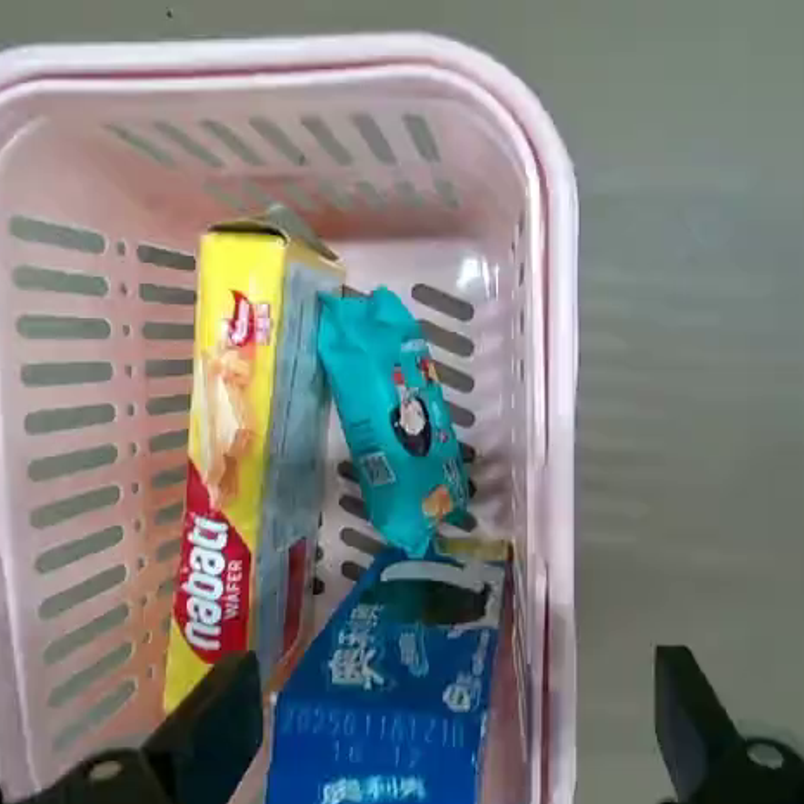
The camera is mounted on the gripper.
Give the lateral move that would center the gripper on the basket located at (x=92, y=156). About 13.3 centimeters left, I think.
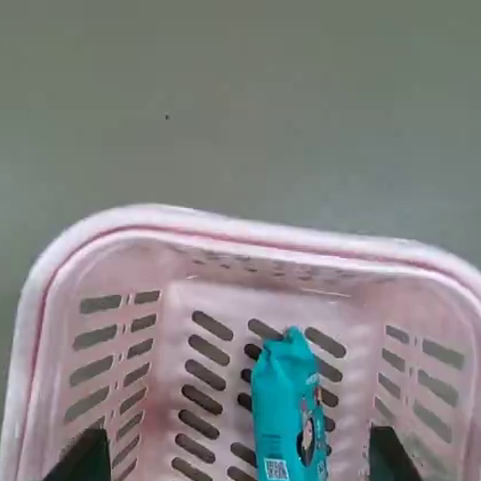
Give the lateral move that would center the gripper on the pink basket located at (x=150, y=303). About 6.7 centimeters left, I think.
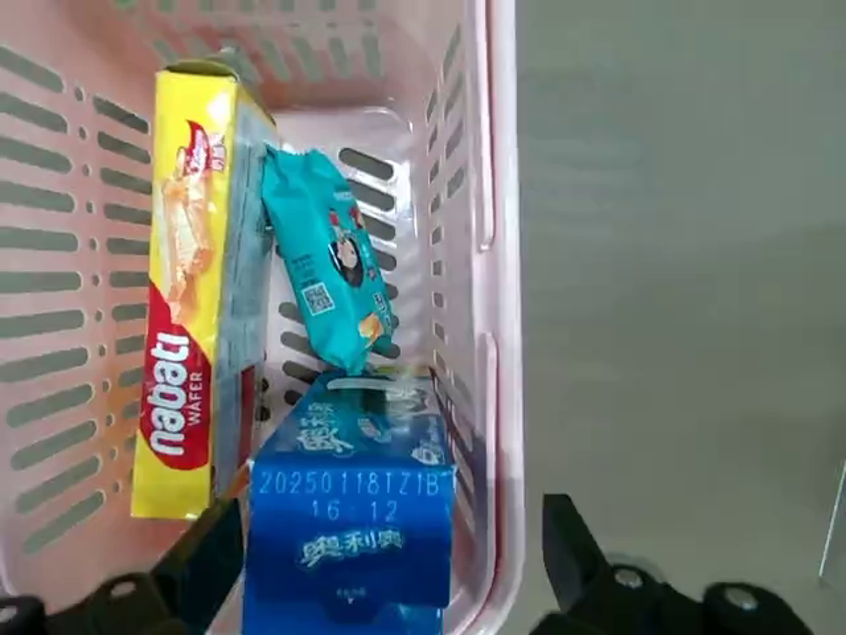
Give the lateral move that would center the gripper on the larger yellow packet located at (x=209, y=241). About 8.3 centimeters left, I think.
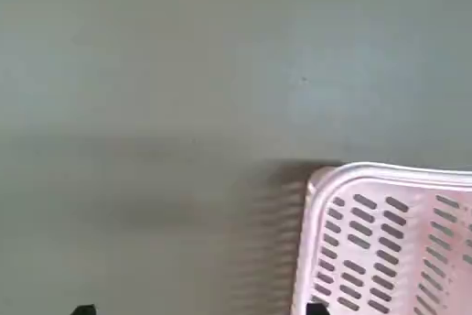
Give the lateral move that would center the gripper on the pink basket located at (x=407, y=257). About 25.0 centimeters right, I think.
